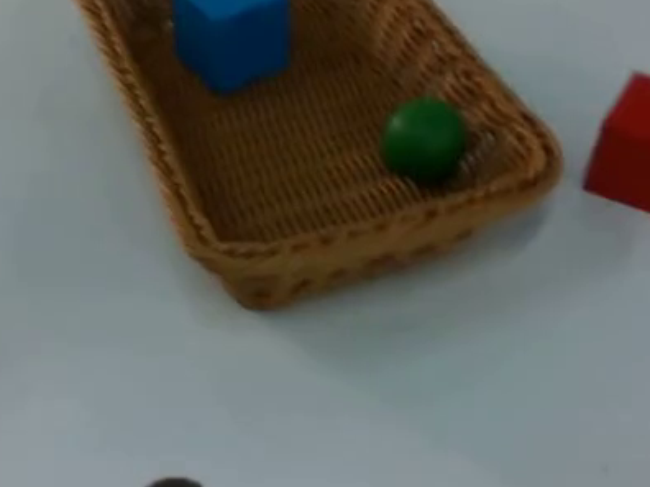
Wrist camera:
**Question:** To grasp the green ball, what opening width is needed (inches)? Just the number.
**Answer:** 1.6

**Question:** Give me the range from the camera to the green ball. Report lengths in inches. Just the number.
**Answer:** 20.1

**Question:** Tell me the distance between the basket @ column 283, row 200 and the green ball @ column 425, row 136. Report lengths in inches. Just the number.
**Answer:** 3.1

